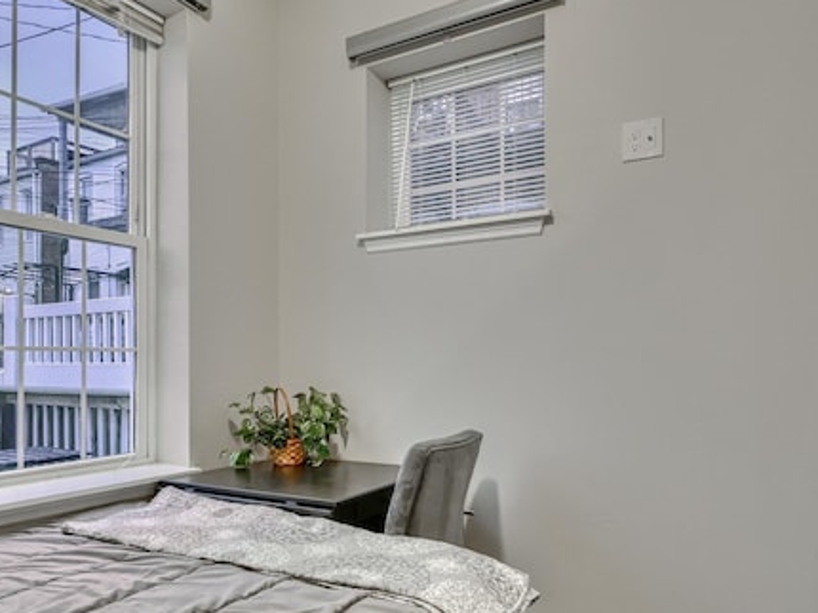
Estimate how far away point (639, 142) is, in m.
2.02
